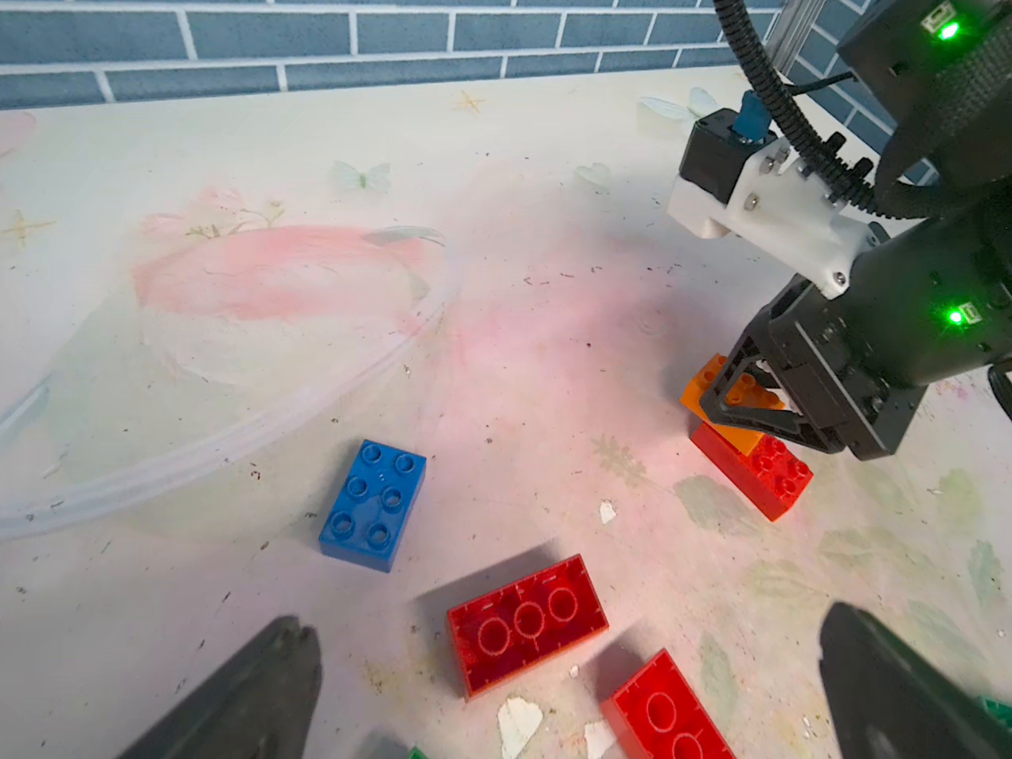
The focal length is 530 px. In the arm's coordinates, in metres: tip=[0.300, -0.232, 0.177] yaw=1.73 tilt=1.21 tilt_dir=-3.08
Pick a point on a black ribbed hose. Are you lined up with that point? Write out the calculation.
Black ribbed hose: at (848, 185)
Going straight down, the gripper lands at: (465, 735)
Offset right in the picture ≈ 0.101 m
Offset up in the picture ≈ 0.137 m
Picture right, in the arm's axes = (cos(yaw), sin(yaw)) = (cos(1.73), sin(1.73)) = (-0.159, 0.987)
Picture up, in the arm's axes = (-sin(yaw), cos(yaw)) = (-0.987, -0.159)
Move = offset right × picture right + offset up × picture up = 0.101 × (-0.159, 0.987) + 0.137 × (-0.987, -0.159) = (-0.151, 0.078) m
Target = tip + move = (0.300, -0.232) + (-0.151, 0.078) = (0.149, -0.154) m
Distance to move = √((-0.151)² + 0.078²) = 0.170 m
Lined up (within 0.02 m)? 0.170 ≥ 0.02, so no
